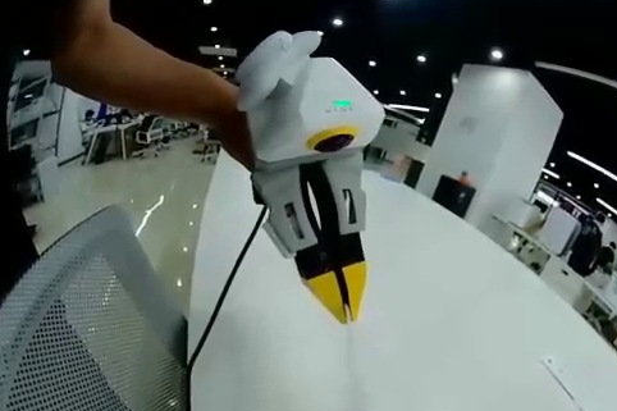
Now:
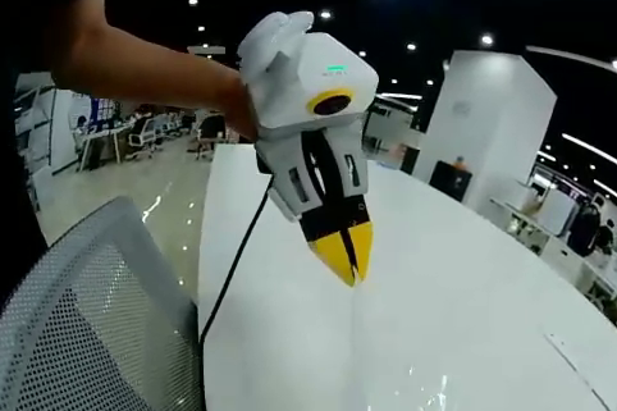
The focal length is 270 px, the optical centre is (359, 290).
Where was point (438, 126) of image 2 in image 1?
[444, 140]
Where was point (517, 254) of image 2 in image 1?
[517, 274]
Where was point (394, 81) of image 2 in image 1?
[403, 92]
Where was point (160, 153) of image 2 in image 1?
[166, 151]
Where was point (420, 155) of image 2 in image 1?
[425, 169]
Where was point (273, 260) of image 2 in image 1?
[268, 274]
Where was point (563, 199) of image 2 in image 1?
[566, 217]
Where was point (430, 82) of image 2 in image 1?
[438, 95]
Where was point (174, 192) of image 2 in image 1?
[178, 192]
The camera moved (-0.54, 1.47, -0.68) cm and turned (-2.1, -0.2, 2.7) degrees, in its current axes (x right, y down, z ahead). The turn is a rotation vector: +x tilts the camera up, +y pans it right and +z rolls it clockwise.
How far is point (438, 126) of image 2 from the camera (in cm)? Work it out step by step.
Same point in image 1: (444, 140)
Lens distortion: too large to triangulate
Depth by eye: about 258.5 cm
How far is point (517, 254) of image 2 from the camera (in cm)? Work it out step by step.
Same point in image 1: (517, 274)
Lens distortion: too large to triangulate
Depth by eye: about 91.3 cm
